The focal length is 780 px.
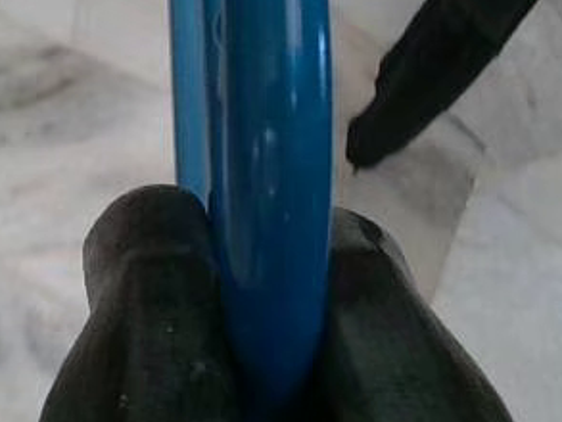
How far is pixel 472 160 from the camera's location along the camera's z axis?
3.385ft

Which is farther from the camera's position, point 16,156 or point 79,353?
point 16,156

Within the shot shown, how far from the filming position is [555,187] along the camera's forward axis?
1038mm

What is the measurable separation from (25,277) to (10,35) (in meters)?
0.353

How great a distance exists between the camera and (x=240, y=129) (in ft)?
0.208

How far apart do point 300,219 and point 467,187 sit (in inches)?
38.18

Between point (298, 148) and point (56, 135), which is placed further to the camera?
point (56, 135)

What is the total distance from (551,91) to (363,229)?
3.689 feet

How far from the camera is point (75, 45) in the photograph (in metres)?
0.991

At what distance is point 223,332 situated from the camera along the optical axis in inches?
2.58

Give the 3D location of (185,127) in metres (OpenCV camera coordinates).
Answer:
(-0.016, -0.014, 0.127)

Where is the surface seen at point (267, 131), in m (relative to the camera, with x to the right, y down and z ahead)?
(-0.001, -0.006, 0.062)

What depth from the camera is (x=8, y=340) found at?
77.5cm

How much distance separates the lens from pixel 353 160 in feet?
3.044

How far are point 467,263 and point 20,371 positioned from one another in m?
0.517

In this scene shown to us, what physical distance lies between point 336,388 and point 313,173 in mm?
17

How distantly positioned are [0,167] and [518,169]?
2.125ft

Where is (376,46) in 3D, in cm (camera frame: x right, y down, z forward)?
(13.1, -22.9, 110.2)

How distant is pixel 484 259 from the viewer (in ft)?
3.133

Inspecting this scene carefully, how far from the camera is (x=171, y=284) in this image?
2.62 inches

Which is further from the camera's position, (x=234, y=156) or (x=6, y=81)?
(x=6, y=81)
